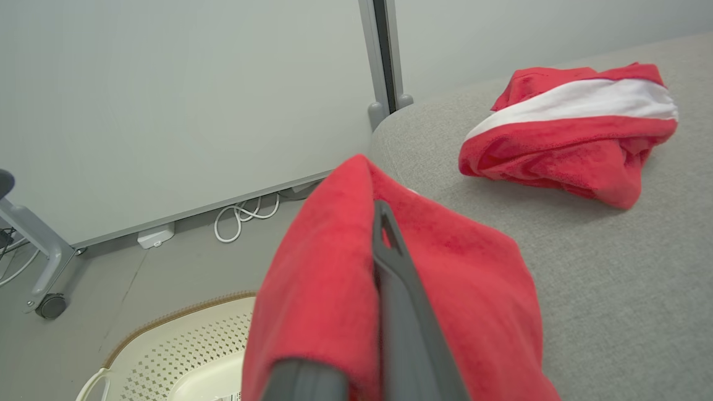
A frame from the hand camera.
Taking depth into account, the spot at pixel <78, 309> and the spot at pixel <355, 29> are 97.0cm apart.
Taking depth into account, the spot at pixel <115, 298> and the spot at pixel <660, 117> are 105.9cm apart.
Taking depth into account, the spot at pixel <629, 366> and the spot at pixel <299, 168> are 77.2cm apart.
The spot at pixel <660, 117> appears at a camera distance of 20.4cm.
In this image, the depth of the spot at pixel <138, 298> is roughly 75.5cm.
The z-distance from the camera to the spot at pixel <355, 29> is 64.6cm.
